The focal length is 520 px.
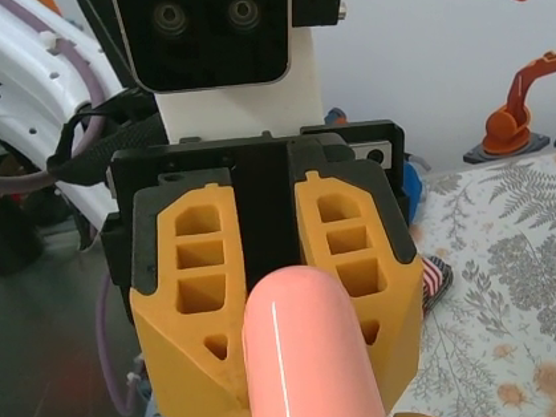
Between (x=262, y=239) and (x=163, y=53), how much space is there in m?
0.06

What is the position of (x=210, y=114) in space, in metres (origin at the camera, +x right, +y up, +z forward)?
(-0.021, 0.029, 0.171)

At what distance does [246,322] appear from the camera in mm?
99

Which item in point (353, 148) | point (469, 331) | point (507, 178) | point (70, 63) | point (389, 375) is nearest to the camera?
point (389, 375)

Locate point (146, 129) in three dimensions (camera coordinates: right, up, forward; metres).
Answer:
(-0.057, 0.034, 0.240)

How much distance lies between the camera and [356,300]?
0.381 ft

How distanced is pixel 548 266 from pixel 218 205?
0.49 m

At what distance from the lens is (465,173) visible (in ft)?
2.22

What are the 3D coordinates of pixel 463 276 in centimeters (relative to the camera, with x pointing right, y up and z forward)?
(20.0, -7.3, 54.2)

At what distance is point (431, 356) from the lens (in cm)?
47.8

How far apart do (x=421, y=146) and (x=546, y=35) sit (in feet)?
0.70

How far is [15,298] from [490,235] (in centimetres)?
63.5

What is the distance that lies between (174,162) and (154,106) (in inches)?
3.31

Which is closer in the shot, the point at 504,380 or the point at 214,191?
the point at 214,191

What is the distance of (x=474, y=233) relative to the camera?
0.59 meters

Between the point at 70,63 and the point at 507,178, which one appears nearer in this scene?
the point at 70,63

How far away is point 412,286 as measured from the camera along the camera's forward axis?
11.8cm

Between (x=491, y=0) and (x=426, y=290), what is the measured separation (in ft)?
1.21

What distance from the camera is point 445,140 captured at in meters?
0.74

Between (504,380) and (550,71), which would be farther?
(550,71)

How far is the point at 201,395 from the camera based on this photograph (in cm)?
10.8

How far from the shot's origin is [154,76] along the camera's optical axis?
147 millimetres

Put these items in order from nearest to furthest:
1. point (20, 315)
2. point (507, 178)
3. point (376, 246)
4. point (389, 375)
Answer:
point (389, 375) → point (376, 246) → point (507, 178) → point (20, 315)
